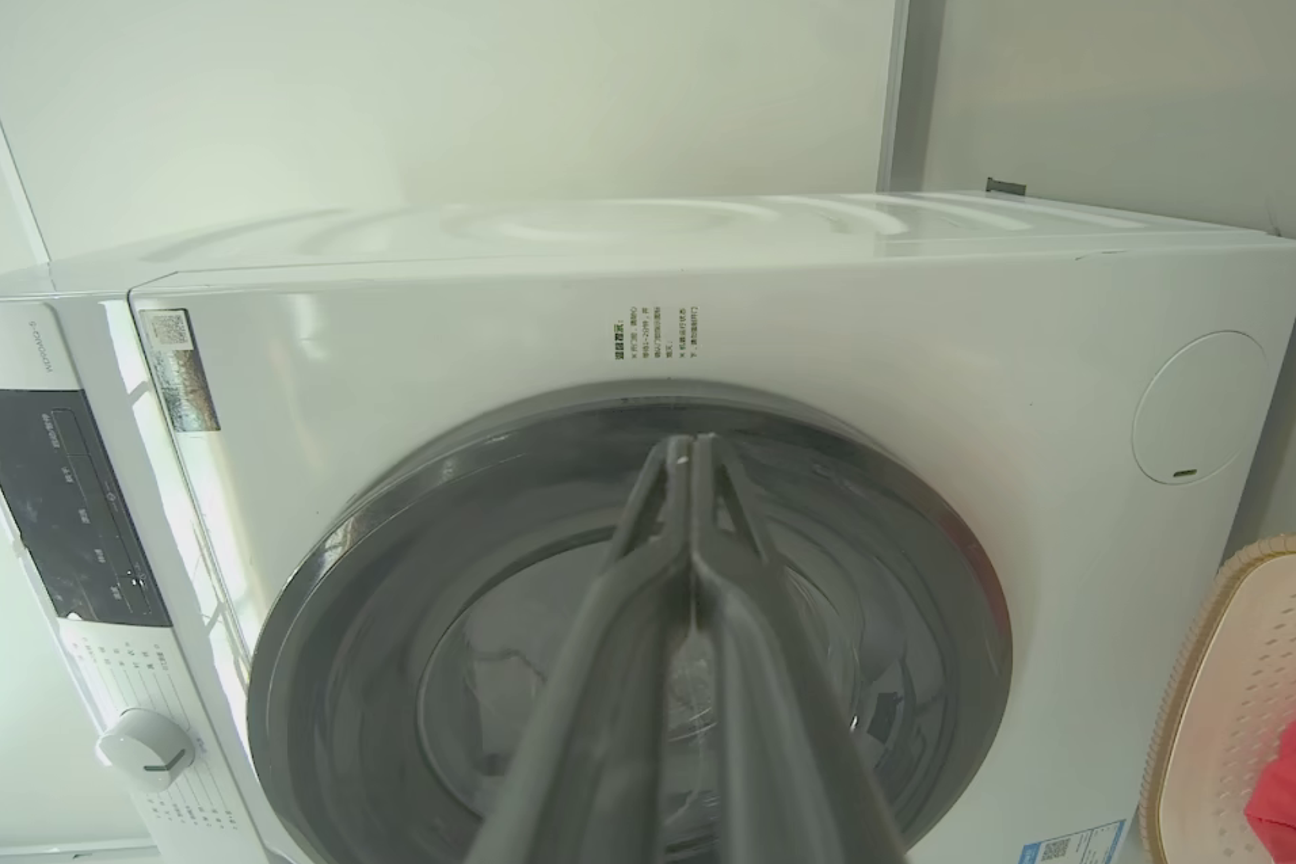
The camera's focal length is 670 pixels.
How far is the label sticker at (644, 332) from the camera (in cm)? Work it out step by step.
True span: about 5.1 cm
Opposite edges: (612, 332), (698, 332)
Span in pixels = 698 - 612 = 86 px
Distance from the camera = focal length * true span / span in pixels = 670 * 5.1 / 86 = 39.7 cm
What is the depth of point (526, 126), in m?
0.907
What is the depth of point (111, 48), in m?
0.797
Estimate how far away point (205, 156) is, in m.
0.864
